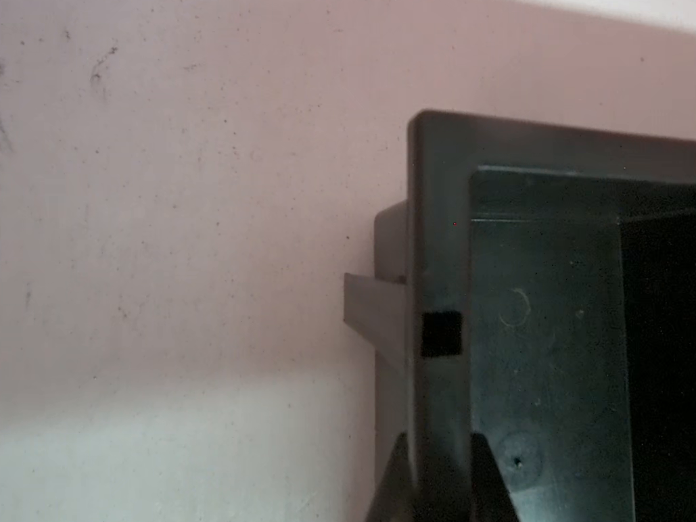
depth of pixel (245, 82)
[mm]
144mm

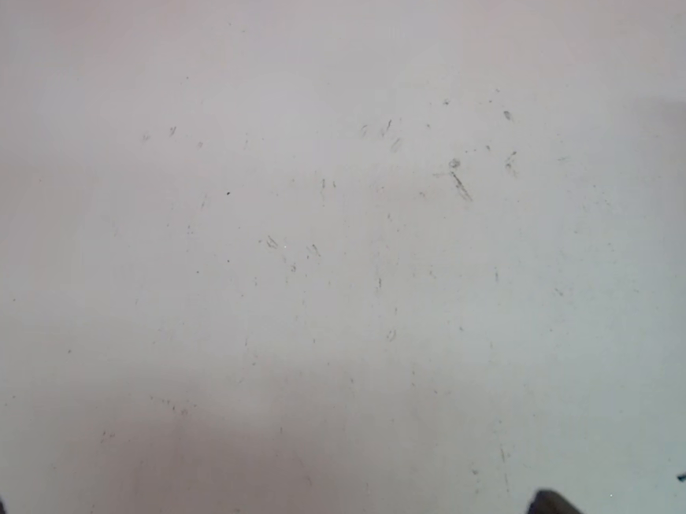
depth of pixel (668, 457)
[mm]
179mm

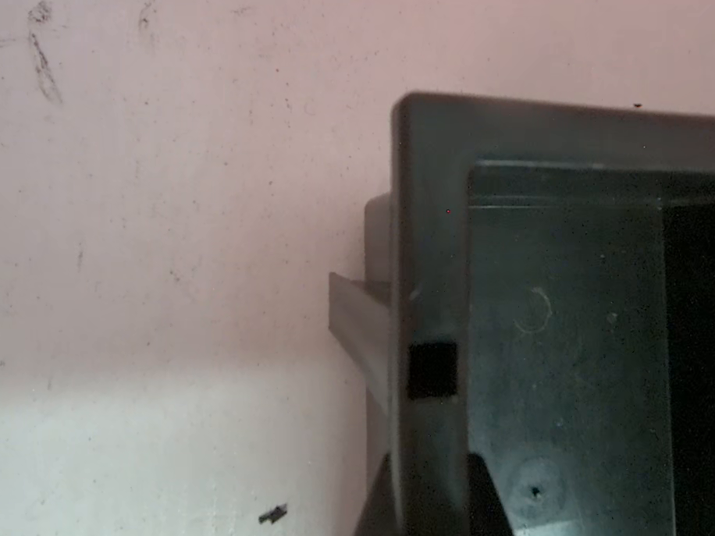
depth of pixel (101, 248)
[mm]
139mm

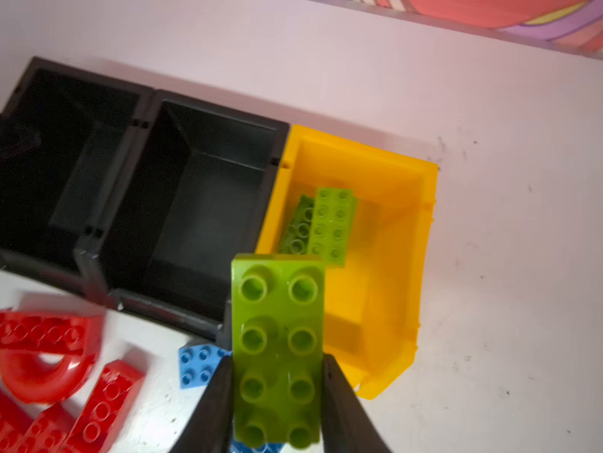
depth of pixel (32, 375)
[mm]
209mm

